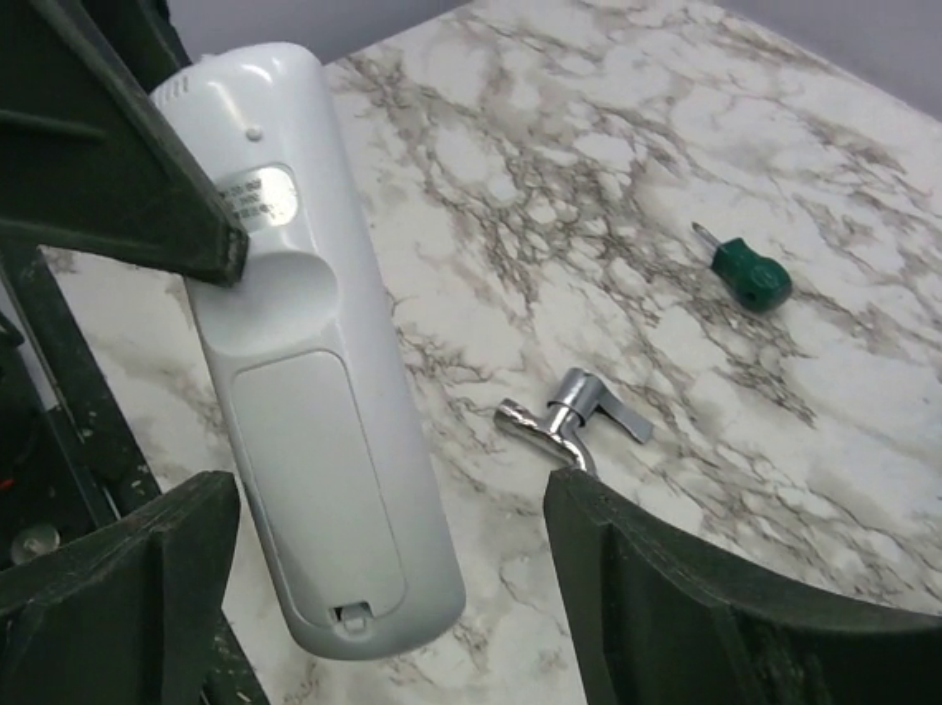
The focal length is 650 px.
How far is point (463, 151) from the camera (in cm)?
57.4
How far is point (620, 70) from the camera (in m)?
0.623
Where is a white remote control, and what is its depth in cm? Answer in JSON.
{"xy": [301, 347], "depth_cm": 14.0}
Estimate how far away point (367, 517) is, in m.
0.144
